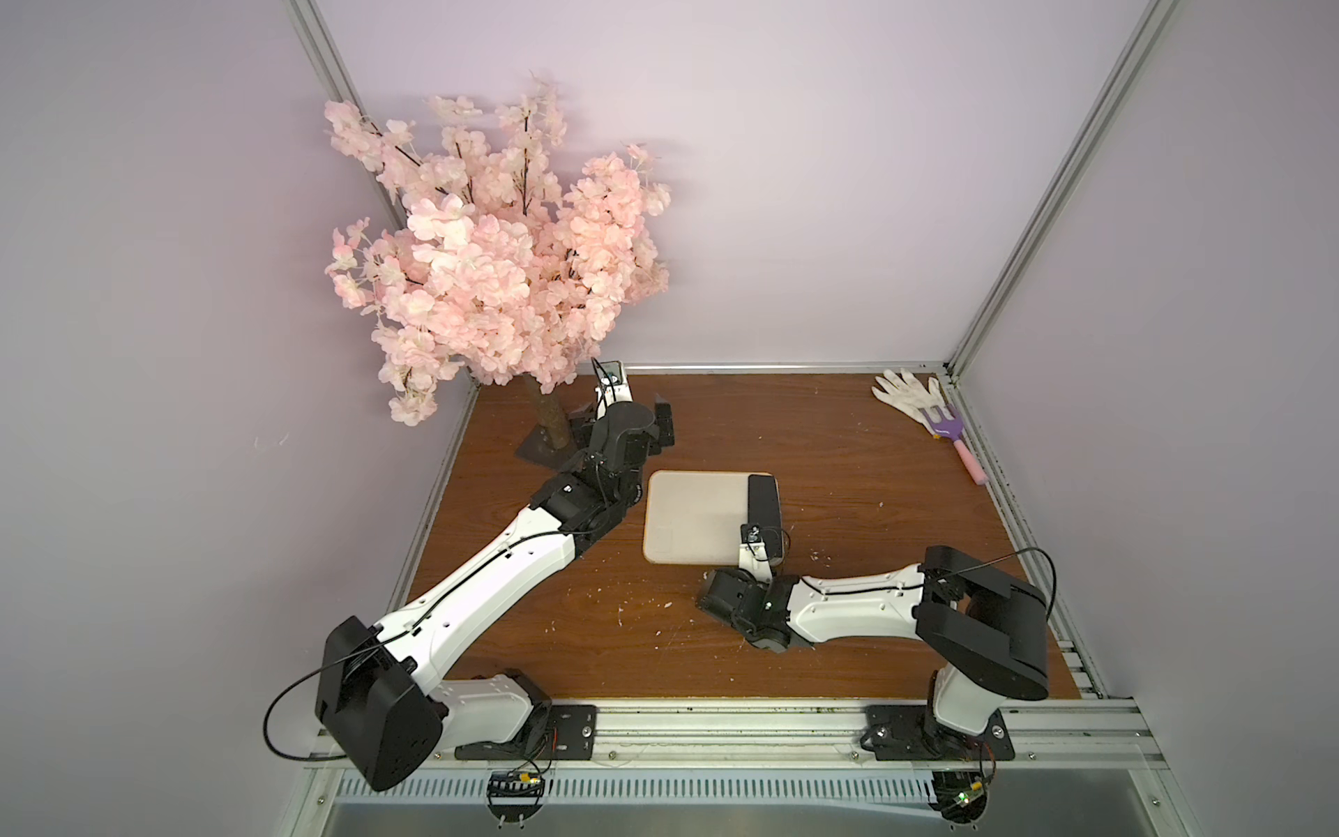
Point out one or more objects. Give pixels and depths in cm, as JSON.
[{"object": "pink cherry blossom tree", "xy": [494, 247], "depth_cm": 55.8}, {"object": "white work glove", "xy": [903, 394], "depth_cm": 117.9}, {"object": "aluminium front rail", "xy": [634, 732], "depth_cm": 76.7}, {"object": "purple pink garden rake", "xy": [950, 426], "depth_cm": 111.1}]
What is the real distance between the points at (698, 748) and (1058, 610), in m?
0.690
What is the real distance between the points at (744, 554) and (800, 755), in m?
0.292
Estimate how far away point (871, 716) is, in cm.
75.8
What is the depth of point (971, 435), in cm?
113.5
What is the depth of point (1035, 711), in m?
0.777
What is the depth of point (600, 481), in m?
0.563
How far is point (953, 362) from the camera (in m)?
1.246
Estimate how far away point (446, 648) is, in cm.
43.1
